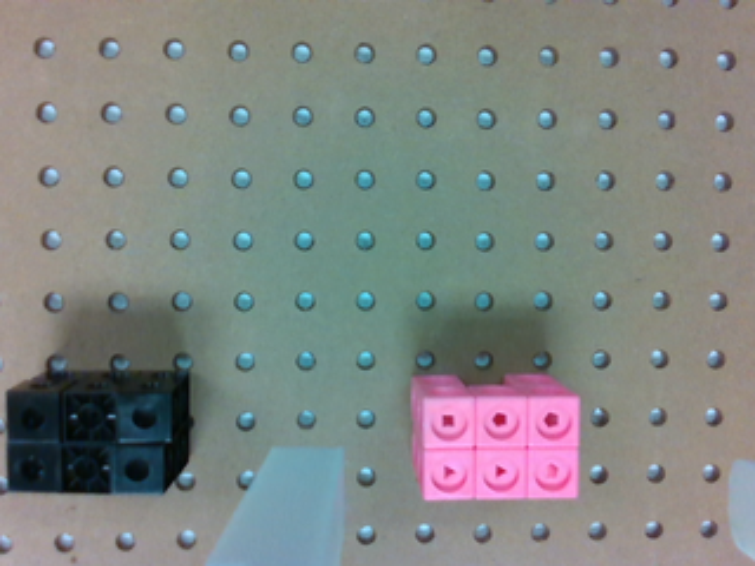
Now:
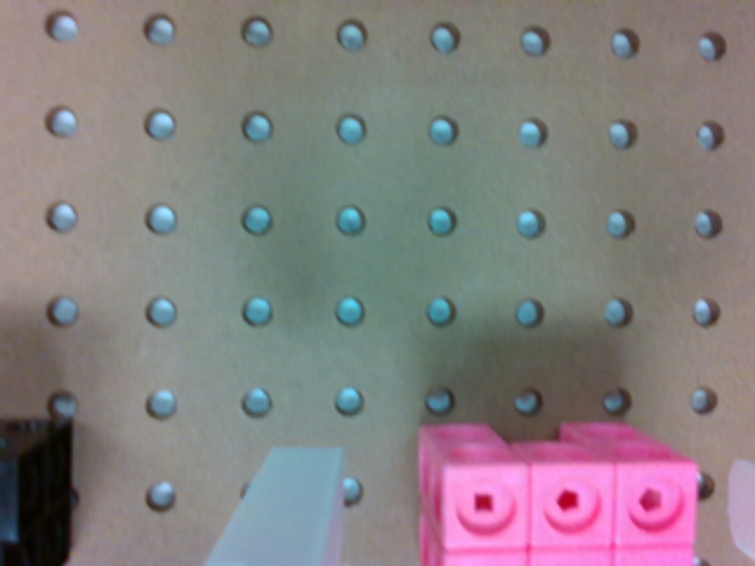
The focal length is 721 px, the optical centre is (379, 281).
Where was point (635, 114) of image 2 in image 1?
[554, 167]
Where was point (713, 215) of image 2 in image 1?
[607, 234]
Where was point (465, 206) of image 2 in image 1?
[441, 230]
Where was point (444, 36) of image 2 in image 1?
[426, 116]
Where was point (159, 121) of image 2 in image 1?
[240, 175]
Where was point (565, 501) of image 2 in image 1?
[498, 420]
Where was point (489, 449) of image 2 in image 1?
[454, 389]
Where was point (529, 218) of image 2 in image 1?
[484, 237]
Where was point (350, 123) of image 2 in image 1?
[364, 175]
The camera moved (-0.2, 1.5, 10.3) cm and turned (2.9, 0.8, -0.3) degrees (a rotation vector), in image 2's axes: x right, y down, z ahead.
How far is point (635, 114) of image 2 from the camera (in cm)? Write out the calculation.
Match in image 1: (554, 167)
Lens distortion: small
With the camera's turn undone = (554, 167) rotated by (-2.9, -0.8, 0.3) degrees = (543, 205)
Disparity in x = 543 - 635 = -92 px
Pixels from centre = 543 - 379 = 164 px
Depth = (focal length * move right - pixels from centre * move ahead) / disparity = (721 * (-0.2) - 164 * 10.3) / (-92) = (-144.2 - 1689.2) / (-92) = -1833.4 / (-92) = 19.9 cm
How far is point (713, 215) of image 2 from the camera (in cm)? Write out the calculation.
Match in image 1: (607, 234)
Lens distortion: small
With the camera's turn undone = (607, 234) rotated by (-2.9, -0.8, 0.3) degrees = (596, 272)
Disparity in x = 596 - 713 = -117 px
Pixels from centre = 596 - 379 = 217 px
Depth = (focal length * move right - pixels from centre * move ahead) / disparity = (721 * (-0.2) - 217 * 10.3) / (-117) = (-144.2 - 2235.1) / (-117) = -2379.3 / (-117) = 20.3 cm
